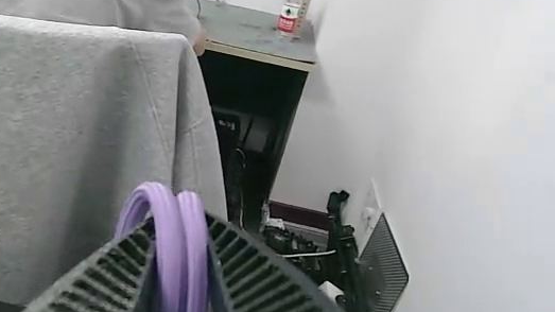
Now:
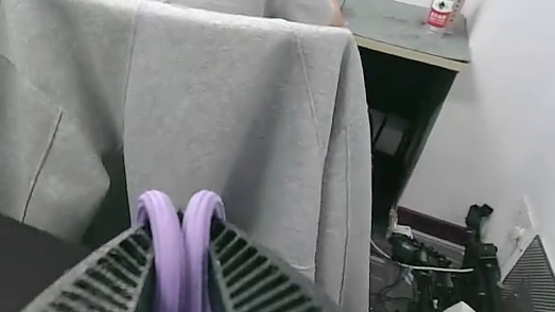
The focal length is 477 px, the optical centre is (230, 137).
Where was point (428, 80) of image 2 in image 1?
[284, 81]
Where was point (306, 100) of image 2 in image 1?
[148, 105]
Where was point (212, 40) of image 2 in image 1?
[41, 49]
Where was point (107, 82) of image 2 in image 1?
out of view
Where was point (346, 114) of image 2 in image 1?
[189, 116]
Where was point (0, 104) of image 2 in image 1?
out of view
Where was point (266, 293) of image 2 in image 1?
on the gripper
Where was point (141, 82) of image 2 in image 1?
out of view
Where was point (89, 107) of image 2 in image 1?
out of view
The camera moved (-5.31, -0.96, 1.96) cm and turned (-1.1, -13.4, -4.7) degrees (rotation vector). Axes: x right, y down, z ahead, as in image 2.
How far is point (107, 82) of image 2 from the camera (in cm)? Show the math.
Same point in image 1: out of view, so can't triangulate
Estimated depth ≈ 60.0 cm
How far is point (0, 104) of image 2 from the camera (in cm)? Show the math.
Same point in image 1: out of view, so can't triangulate
Estimated depth ≈ 61.1 cm
